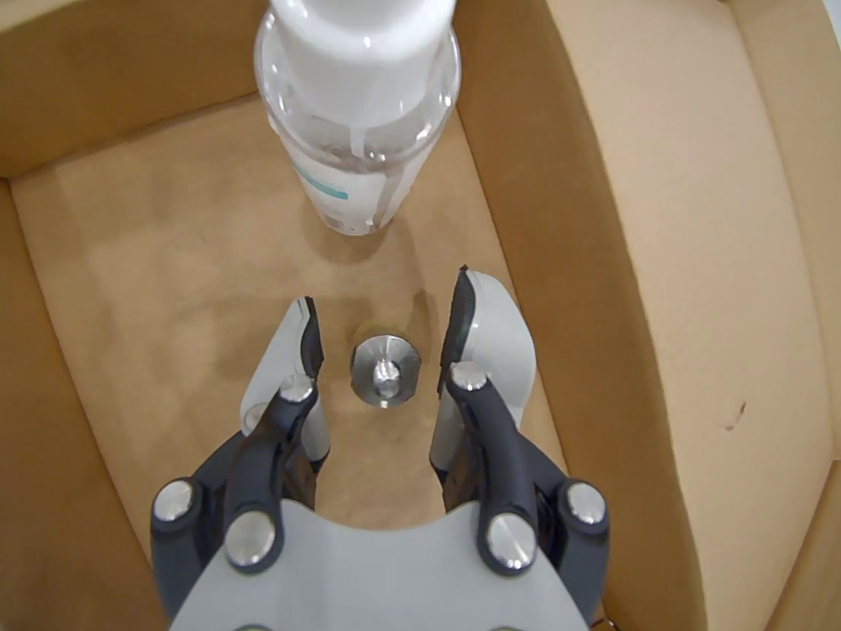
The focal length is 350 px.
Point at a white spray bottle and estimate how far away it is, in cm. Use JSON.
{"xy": [354, 52], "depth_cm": 4.7}
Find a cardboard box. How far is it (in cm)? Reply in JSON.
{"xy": [659, 162], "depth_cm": 11.9}
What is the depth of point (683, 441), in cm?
11.3
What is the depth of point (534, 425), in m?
0.18
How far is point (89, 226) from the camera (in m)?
0.15
